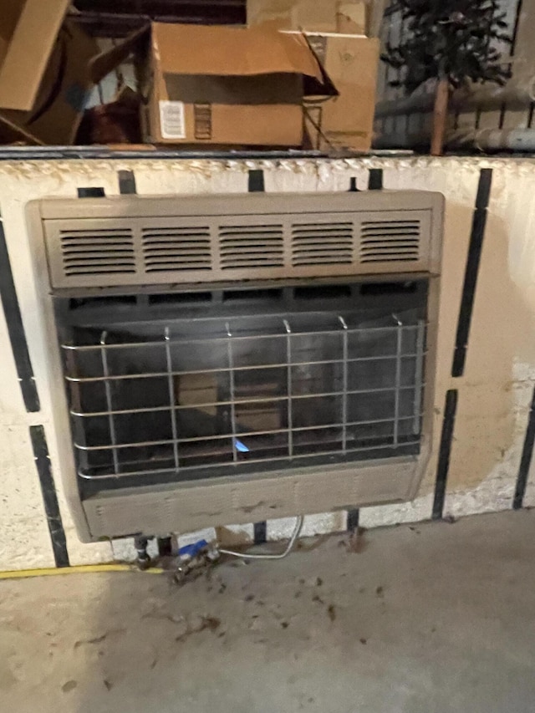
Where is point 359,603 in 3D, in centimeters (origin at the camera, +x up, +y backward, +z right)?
(-57, -135, 21)

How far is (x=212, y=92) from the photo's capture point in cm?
118

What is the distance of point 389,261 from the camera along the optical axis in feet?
3.75

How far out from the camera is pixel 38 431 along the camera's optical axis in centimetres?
130

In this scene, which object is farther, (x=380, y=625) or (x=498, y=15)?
(x=498, y=15)

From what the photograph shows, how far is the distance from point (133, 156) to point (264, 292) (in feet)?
1.27

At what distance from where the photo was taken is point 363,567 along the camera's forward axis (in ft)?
4.79

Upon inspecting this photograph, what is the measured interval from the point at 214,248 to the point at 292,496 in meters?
0.56

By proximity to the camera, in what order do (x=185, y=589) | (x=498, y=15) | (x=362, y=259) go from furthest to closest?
(x=498, y=15) > (x=185, y=589) > (x=362, y=259)

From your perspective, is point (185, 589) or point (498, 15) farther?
point (498, 15)

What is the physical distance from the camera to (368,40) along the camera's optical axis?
1.32 meters

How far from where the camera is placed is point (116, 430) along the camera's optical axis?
1.17 m

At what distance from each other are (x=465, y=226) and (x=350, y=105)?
1.24 feet

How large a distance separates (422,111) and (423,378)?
42.0 inches

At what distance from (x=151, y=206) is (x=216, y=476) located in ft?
1.83

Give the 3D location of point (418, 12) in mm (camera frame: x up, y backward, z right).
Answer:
(881, -1507, 387)

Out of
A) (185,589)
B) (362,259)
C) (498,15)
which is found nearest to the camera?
(362,259)

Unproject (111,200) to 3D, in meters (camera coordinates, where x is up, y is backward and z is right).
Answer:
(0.27, -1.03, -0.27)

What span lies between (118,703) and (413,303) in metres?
0.97

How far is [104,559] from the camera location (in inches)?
57.4

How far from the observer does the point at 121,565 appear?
57.2 inches

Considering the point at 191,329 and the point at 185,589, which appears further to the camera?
the point at 185,589

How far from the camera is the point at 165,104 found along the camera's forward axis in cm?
118
